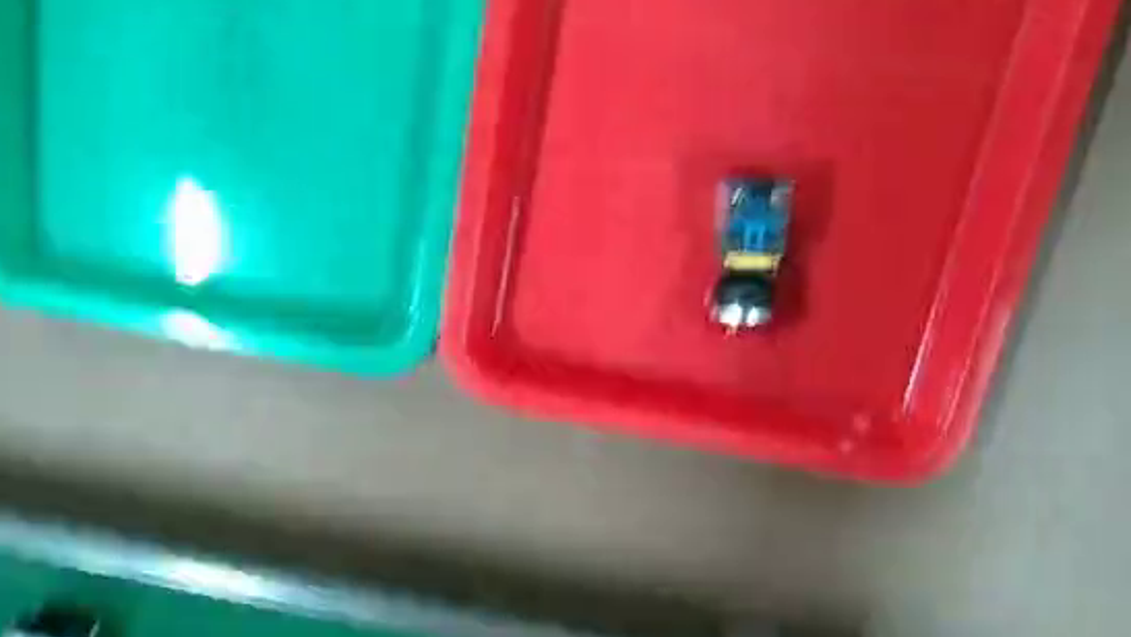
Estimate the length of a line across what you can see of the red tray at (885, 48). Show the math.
Physical size ≈ 26.2 cm
Edges: (475, 105), (1056, 193)
Size in the image = √((1056 − 475)² + (193 − 105)²) = 588 px
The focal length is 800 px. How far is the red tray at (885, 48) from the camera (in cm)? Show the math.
Depth = focal length × physical size ÷ size in the image = 800 × 26.2 ÷ 588 = 35.6 cm
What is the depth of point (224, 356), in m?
0.45
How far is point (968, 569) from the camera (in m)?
0.43
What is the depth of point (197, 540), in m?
0.47
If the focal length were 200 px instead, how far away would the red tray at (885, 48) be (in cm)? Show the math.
Depth = focal length × physical size ÷ size in the image = 200 × 26.2 ÷ 588 = 8.9 cm
